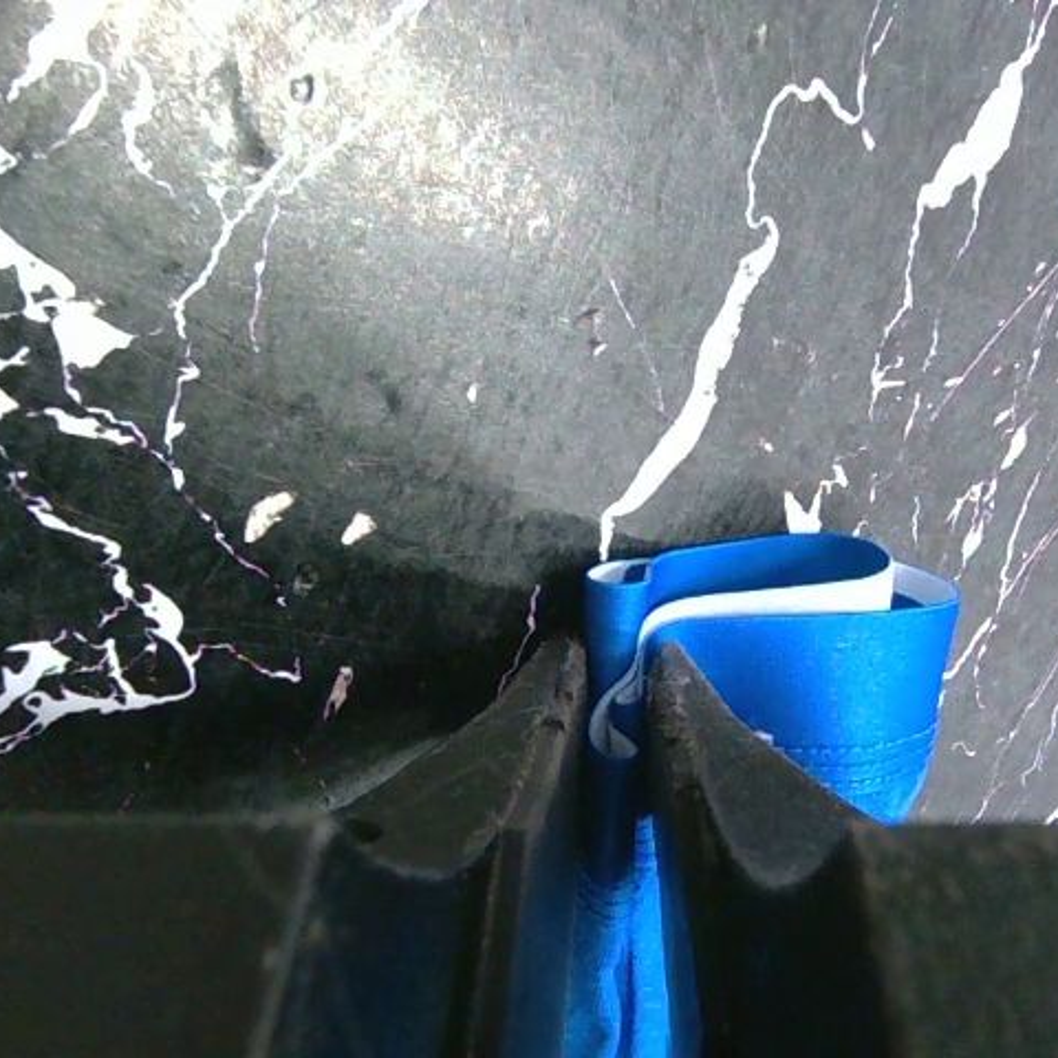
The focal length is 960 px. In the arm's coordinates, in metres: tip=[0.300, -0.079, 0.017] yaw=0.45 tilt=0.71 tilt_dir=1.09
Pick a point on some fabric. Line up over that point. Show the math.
Fabric: at (810, 622)
Spot straight below the gripper: (611, 651)
Error right in the image: about 0.025 m
Error up in the image: about 0.006 m
Image right, in the arm's axes = (cos(yaw), sin(yaw)) = (cos(0.45), sin(0.45)) = (0.900, 0.435)
Image up, in the arm's axes = (-sin(yaw), cos(yaw)) = (-0.435, 0.900)
Move = error right * image right + error up * image up = 0.025 * (0.900, 0.435) + 0.006 * (-0.435, 0.900) = (0.020, 0.016) m
Target = tip + move = (0.300, -0.079) + (0.020, 0.016) = (0.320, -0.063) m
Length of the move = sqrt(0.020^2 + 0.016^2) = 0.026 m
Lined up already (within 0.02 m)? 0.026 >= 0.02, so no
